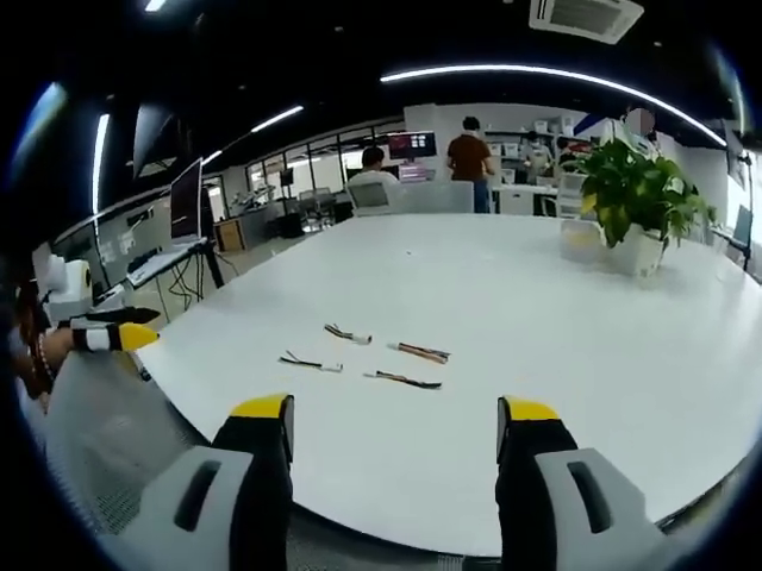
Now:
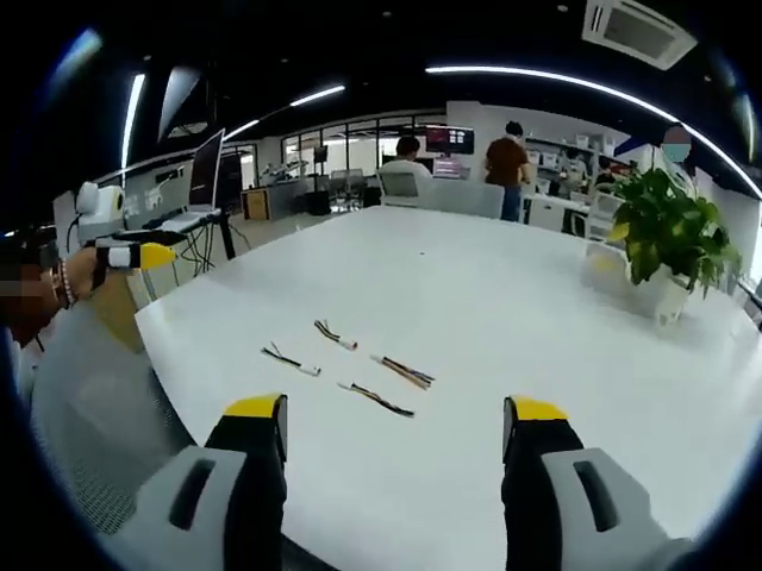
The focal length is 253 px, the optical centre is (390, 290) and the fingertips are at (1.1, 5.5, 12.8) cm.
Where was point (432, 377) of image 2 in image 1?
[448, 352]
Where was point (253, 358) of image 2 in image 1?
[270, 368]
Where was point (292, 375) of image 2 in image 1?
[314, 375]
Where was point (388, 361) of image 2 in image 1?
[404, 346]
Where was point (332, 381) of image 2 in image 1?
[357, 373]
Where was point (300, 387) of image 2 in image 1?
[324, 383]
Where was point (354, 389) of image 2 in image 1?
[379, 376]
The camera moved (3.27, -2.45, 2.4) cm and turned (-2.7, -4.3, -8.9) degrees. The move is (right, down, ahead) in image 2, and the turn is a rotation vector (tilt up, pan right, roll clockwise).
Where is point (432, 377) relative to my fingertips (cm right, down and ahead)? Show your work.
Same point in image 1: (448, 352)
Lens distortion: small
With the camera's turn undone = (448, 352) rotated by (2.7, 4.3, 8.9) degrees = (458, 350)
Disparity in y = 350 − 377 = -27 px
Pixels from centre = 350 − 290 = 60 px
Depth = (focal length × move down − pixels from centre × move ahead) ÷ disparity = (253 × (-2.45) − 60 × 2.4) ÷ (-27) = (-619.85 − 144) ÷ (-27) = -763.85 ÷ (-27) = 28.3 cm
Right of the camera ≈ 5.0 cm
Down from the camera ≈ 10.3 cm
Offset = (right, down, depth) − fingertips = (5.0, 10.3, 28.3) − (1.1, 5.5, 12.8) = (3.9, 4.8, 15.5) cm
If I closed now, would that point be between the fingertips? no
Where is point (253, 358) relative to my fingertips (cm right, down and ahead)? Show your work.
Same point in image 1: (270, 368)
Lens distortion: too large to triangulate
Estimated depth ≈ 29.5 cm
Right of the camera ≈ -18.4 cm
Down from the camera ≈ 9.2 cm
Offset = (right, down, depth) − fingertips = (-18.4, 9.2, 29.5) − (1.1, 5.5, 12.8) = (-19.5, 3.7, 16.7) cm
If I closed now, would that point be between the fingertips? no
